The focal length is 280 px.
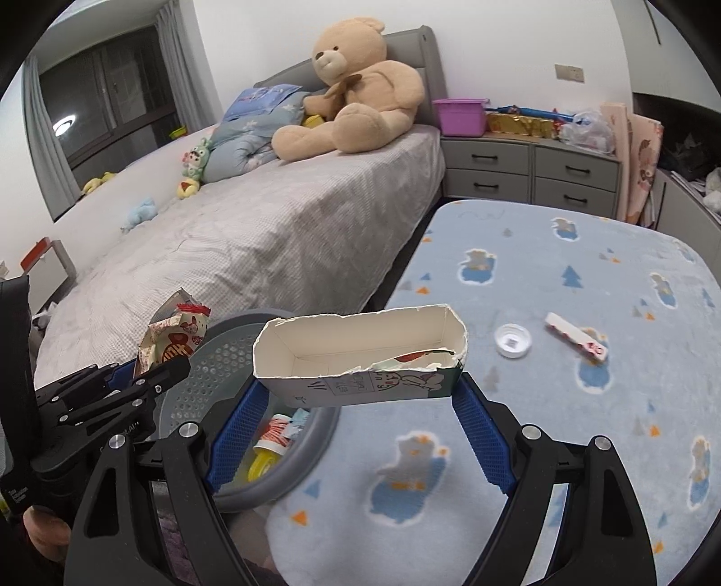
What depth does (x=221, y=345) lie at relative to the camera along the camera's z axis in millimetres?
378

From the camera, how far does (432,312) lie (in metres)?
0.109

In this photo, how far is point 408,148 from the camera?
0.946 meters

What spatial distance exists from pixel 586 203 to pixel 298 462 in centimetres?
149.2

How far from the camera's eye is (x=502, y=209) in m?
0.493

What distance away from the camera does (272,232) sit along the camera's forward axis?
1.750 feet

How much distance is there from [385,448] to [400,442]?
0.014 meters

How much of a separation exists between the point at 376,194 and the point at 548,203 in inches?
36.79

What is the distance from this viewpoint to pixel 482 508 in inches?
6.21

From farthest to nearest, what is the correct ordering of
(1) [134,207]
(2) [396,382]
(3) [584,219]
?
1. (1) [134,207]
2. (3) [584,219]
3. (2) [396,382]

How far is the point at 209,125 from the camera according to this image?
164.6 cm

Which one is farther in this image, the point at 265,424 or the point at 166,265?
the point at 166,265

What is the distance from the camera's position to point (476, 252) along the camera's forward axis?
1.319 feet

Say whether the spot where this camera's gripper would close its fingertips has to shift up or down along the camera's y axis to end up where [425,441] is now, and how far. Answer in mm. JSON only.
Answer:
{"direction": "down", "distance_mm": 86}

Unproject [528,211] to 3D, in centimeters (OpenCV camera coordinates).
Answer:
(34.5, -18.5, 47.2)

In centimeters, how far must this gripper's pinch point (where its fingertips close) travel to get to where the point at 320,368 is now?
2.1

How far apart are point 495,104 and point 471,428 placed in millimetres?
1712

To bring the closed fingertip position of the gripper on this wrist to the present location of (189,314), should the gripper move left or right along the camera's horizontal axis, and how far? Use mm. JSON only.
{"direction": "left", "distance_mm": 119}

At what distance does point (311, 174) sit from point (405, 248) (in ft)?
2.087

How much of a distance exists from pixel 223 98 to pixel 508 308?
236.9 cm

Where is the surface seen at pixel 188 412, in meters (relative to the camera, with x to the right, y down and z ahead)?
(-0.257, 0.164, 0.329)

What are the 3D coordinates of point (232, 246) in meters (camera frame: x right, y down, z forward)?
(-0.248, -0.107, 0.487)

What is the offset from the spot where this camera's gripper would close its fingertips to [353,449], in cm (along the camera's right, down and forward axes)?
(-0.7, 9.7, 9.6)

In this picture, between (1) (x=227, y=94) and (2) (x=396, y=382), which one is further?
(1) (x=227, y=94)

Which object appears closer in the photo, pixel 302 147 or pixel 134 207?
pixel 302 147

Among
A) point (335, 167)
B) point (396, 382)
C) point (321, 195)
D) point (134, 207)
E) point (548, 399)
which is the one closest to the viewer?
point (396, 382)

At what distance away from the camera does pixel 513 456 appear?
0.063 m
